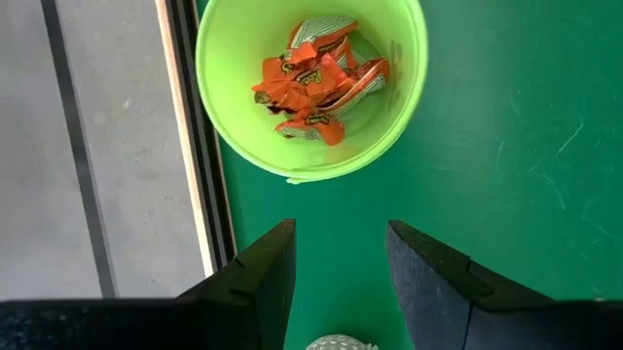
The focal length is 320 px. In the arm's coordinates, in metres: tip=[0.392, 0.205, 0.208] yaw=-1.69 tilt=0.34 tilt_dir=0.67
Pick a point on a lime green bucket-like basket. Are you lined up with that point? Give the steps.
Lime green bucket-like basket: at (245, 27)
Going straight down, the gripper lands at: (377, 174)
Error right in the picture ≈ -0.094 m
Error up in the picture ≈ 0.117 m
Picture right, in the arm's axes = (cos(yaw), sin(yaw)) = (cos(-1.69), sin(-1.69)) = (-0.119, -0.993)
Picture up, in the arm's axes = (-sin(yaw), cos(yaw)) = (0.993, -0.119)
Move = error right * picture right + error up * picture up = -0.094 * (-0.119, -0.993) + 0.117 * (0.993, -0.119) = (0.127, 0.079) m
Goal = tip + move = (0.392, 0.205) + (0.127, 0.079) = (0.519, 0.284) m
Distance to move = sqrt(0.127^2 + 0.079^2) = 0.150 m
Lined up (within 0.02 m)? 0.150 >= 0.02, so no
